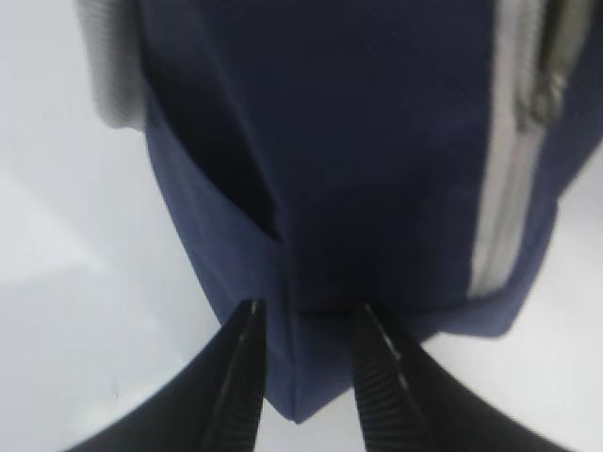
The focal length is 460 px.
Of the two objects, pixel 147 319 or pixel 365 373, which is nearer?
pixel 365 373

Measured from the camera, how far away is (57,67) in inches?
11.97

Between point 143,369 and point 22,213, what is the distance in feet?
0.358

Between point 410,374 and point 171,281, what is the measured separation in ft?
0.594

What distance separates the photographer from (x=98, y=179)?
26.5cm

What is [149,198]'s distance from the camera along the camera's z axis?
0.264 metres

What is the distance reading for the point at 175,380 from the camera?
80 mm

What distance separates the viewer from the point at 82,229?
0.812ft

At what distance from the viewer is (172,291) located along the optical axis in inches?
9.33

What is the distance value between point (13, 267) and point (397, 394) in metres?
0.222

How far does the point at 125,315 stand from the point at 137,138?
0.366 ft

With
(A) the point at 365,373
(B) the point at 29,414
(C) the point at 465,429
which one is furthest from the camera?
(B) the point at 29,414

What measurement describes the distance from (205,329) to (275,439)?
61 mm

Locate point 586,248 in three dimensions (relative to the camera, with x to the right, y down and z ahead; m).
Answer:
(0.176, 0.022, 0.291)

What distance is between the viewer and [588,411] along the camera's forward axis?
0.781ft

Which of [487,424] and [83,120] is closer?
[487,424]

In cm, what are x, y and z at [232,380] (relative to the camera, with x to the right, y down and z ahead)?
(-1.2, 2.9, 7.9)

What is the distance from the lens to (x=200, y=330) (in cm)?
22.9

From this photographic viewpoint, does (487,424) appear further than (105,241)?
No

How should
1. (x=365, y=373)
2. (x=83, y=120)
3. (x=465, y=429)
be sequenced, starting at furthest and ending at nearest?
(x=83, y=120), (x=365, y=373), (x=465, y=429)

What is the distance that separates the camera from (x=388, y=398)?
0.082 metres

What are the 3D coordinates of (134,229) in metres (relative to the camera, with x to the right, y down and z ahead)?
(-0.092, 0.009, 0.252)

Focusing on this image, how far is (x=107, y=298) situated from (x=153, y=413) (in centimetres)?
17.8
